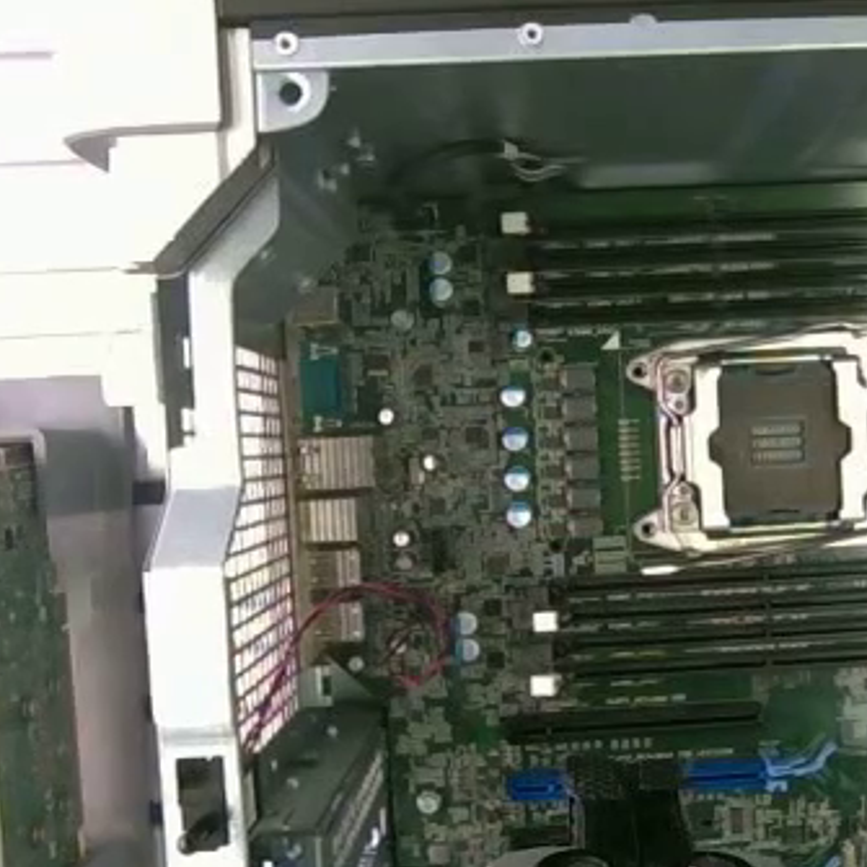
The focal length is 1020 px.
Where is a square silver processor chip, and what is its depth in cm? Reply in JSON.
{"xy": [782, 428], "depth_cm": 35.9}
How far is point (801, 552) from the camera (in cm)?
36.2
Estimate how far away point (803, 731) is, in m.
0.365
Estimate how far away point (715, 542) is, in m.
0.360
